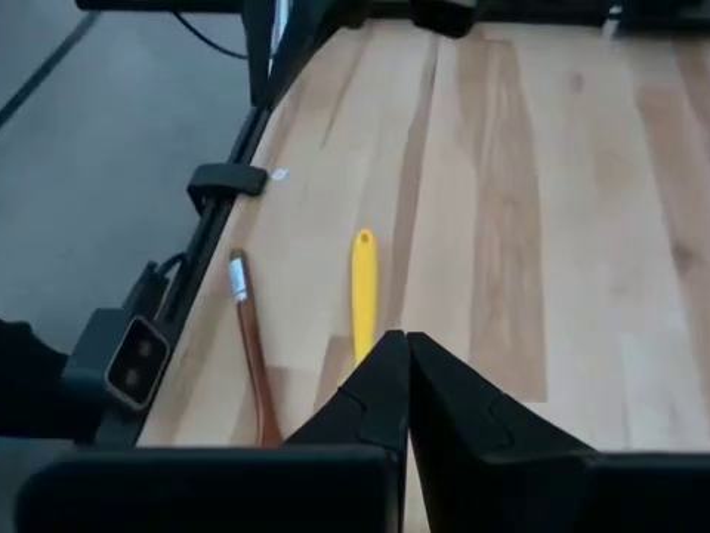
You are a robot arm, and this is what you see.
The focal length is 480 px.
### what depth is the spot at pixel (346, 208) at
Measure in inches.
14.6 in

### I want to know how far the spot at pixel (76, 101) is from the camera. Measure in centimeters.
189.8 cm

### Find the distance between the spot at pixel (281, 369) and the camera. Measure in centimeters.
29.9 cm

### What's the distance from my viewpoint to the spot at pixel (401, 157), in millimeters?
396 mm

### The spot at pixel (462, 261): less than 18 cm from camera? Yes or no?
no

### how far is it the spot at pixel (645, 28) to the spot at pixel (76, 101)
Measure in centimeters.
203.3 cm

